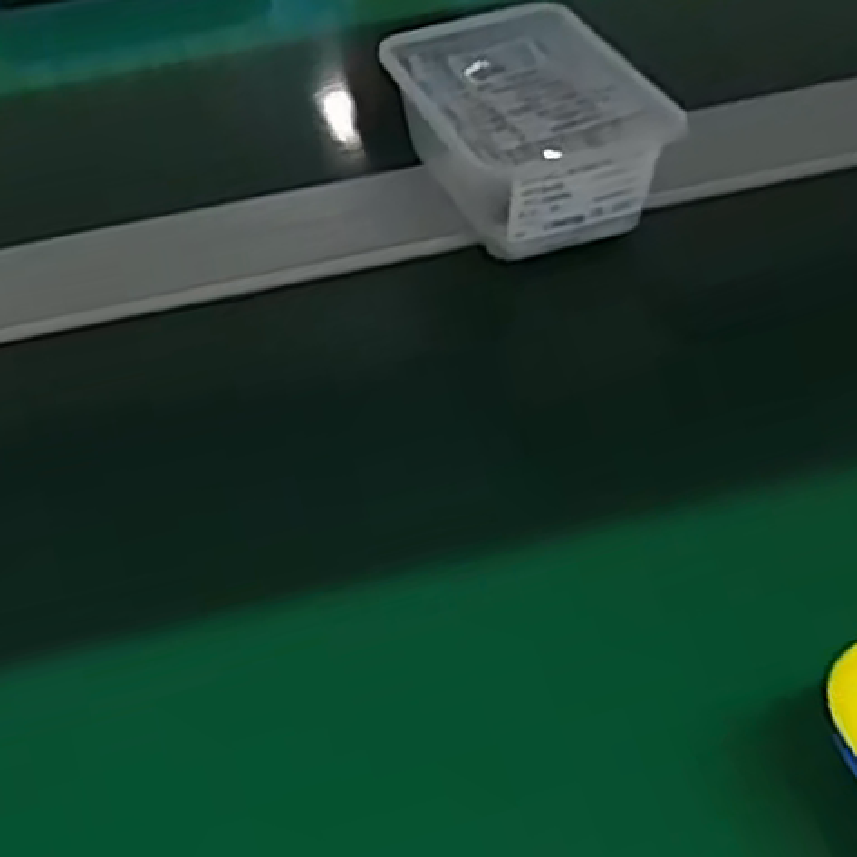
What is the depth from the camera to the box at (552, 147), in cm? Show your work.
Opposite edges: (423, 165), (674, 101)
True size across the view ≈ 14.6 cm
Apparent size = sqrt((674 - 423)^2 + (165 - 101)^2) = 259 px
Focal length ≈ 1190 px
Depth = focal length * true size / apparent size = 1190 * 14.6 / 259 = 67.1 cm
